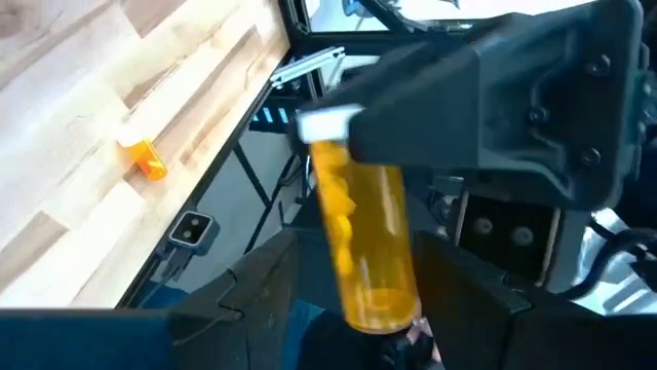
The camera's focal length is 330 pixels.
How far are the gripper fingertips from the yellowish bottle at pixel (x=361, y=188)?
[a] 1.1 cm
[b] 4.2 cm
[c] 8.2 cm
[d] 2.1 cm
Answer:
d
